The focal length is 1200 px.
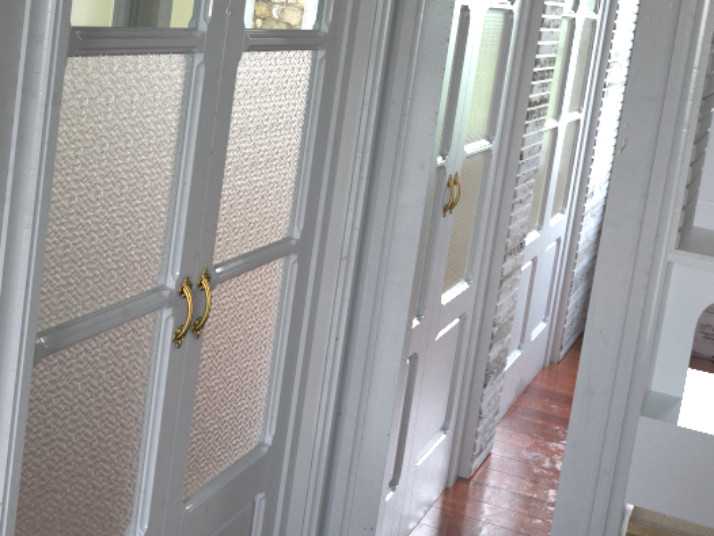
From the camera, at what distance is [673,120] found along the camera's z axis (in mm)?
2351

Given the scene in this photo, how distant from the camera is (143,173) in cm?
178

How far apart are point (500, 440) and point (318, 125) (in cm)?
256

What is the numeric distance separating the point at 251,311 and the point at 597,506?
2.76ft

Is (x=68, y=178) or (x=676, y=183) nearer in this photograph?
(x=68, y=178)

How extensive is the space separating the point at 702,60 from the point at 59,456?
142cm

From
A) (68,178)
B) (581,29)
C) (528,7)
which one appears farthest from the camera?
(581,29)

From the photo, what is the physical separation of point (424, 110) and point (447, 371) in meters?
1.50

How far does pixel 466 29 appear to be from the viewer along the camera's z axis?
3.24 meters

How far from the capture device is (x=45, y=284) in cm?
161

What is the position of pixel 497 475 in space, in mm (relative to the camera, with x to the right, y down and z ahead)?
(491, 720, 4335)

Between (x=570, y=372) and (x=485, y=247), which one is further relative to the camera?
(x=570, y=372)

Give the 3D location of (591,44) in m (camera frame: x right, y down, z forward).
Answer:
(1.02, -0.98, 5.19)

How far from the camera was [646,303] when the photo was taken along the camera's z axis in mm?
2447

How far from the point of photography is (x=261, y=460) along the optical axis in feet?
8.09

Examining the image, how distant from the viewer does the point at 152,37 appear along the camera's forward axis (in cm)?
169

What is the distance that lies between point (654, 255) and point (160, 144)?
109cm

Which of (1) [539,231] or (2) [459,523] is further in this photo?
(1) [539,231]

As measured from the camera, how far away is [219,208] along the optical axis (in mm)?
2017

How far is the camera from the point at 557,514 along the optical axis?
102 inches

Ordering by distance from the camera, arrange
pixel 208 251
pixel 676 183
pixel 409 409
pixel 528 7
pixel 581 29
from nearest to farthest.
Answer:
pixel 208 251, pixel 676 183, pixel 409 409, pixel 528 7, pixel 581 29

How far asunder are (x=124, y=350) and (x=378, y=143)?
3.02 feet

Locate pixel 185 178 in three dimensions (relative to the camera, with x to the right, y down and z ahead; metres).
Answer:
(-0.27, -0.14, 1.90)
